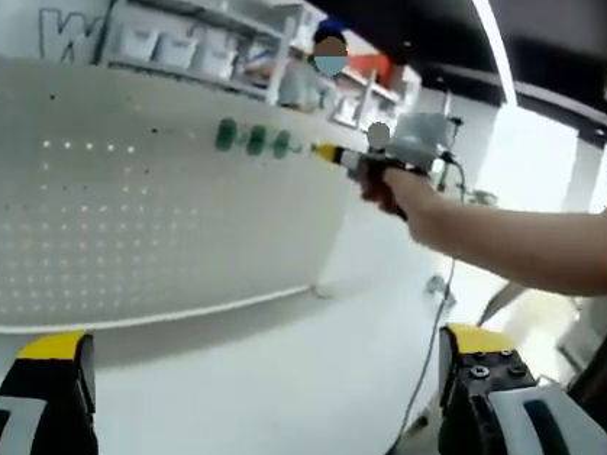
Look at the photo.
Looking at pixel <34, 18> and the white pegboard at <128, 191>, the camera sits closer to the white pegboard at <128, 191>.
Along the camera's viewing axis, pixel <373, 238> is 48 inches out.
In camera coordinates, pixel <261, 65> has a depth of 111 inches.
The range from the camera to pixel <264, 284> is 24 inches.
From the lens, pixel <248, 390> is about 16 inches away.
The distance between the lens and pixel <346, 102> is 147 inches.
